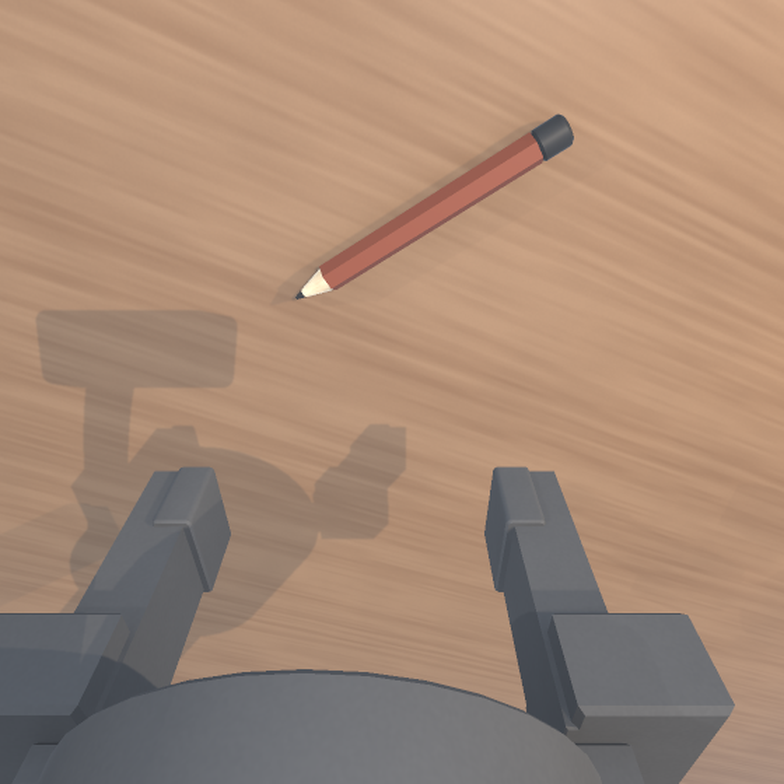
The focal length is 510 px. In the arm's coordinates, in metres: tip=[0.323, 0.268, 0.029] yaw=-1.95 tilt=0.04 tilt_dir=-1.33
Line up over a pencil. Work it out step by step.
Pencil: pixel (443, 205)
Where the gripper would land: (361, 359)
Gap right in the picture ≈ 0.027 m
Gap up in the picture ≈ 0.058 m
Picture right, in the arm's axes = (cos(yaw), sin(yaw)) = (cos(-1.95), sin(-1.95)) = (-0.370, -0.929)
Picture up, in the arm's axes = (-sin(yaw), cos(yaw)) = (0.929, -0.370)
Move = gap right × picture right + gap up × picture up = 0.027 × (-0.370, -0.929) + 0.058 × (0.929, -0.370) = (0.044, -0.047) m
Goal = tip + move = (0.323, 0.268) + (0.044, -0.047) = (0.367, 0.221) m
Length of the move = √(0.044² + (-0.047)²) = 0.064 m
Lined up before moving (within 0.02 m)? 0.064 ≥ 0.02, so no
